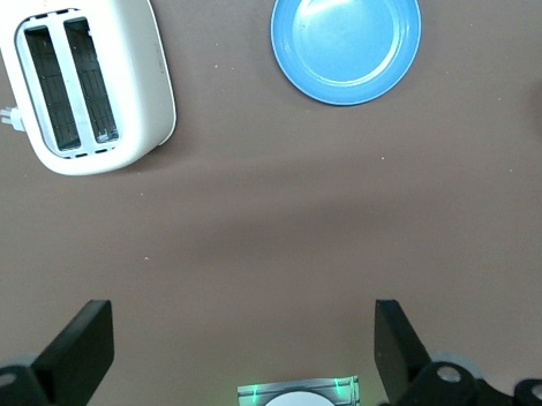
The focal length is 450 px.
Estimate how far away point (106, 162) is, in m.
0.472
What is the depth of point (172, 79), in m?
0.618
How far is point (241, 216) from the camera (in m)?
0.658
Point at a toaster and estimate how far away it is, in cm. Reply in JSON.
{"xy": [76, 23], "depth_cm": 46.6}
